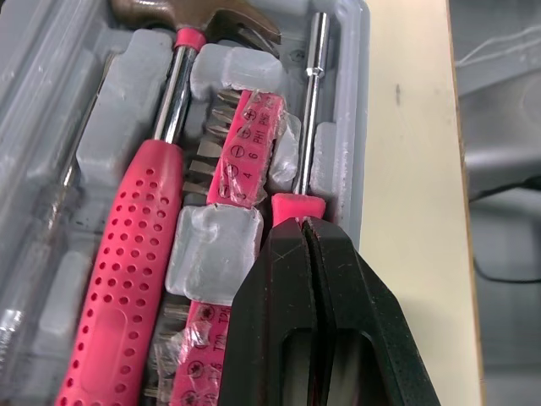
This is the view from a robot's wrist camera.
Where along the depth axis is pixel (400, 285), counting from the camera?

5.1 in.

What depth would a depth sensor at the camera report for pixel (450, 125)?

6.2 in.

Judging from the image, how far is pixel (90, 166) from pixel (279, 98)?

2.8 in.

How far away does pixel (401, 81) sit from the point where this was shot?

6.4 in.

Estimate the camera's range to pixel (408, 17).

7.0 in.

Give me the depth of pixel (189, 94).

5.2 in.

Estimate the camera's range to pixel (90, 166).

4.5 in.

